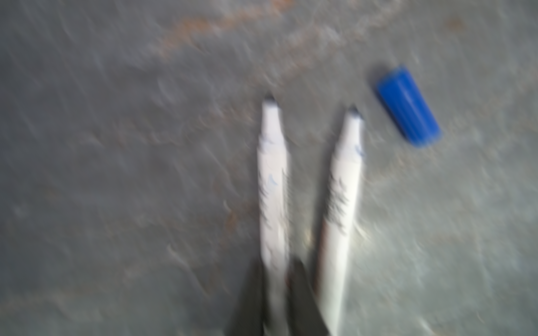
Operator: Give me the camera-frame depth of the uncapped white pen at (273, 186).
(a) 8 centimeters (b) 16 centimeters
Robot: a
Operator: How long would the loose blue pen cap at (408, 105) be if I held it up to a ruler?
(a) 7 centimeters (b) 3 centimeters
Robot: b
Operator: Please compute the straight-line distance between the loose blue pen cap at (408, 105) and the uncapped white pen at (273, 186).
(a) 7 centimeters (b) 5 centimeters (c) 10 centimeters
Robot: a
